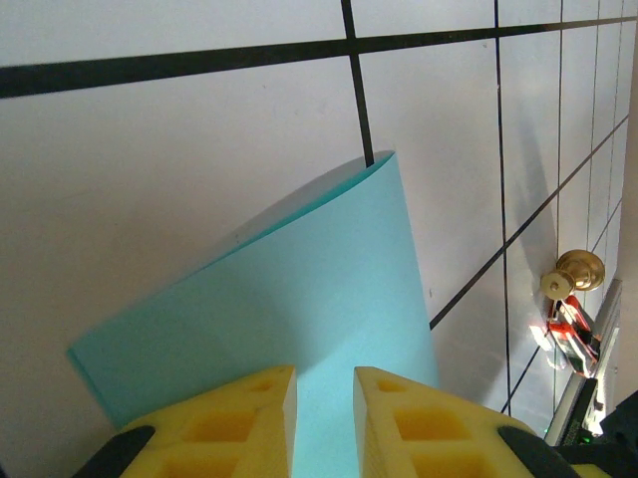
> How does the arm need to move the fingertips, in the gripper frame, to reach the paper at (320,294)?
left: 0.1 cm, up: 1.4 cm and forward: 1.8 cm
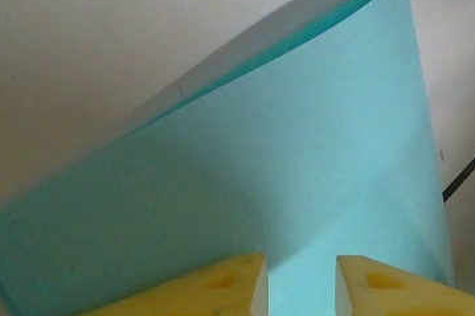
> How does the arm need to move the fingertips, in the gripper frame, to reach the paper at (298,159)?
left: 0.0 cm, up: 1.5 cm and forward: 1.7 cm
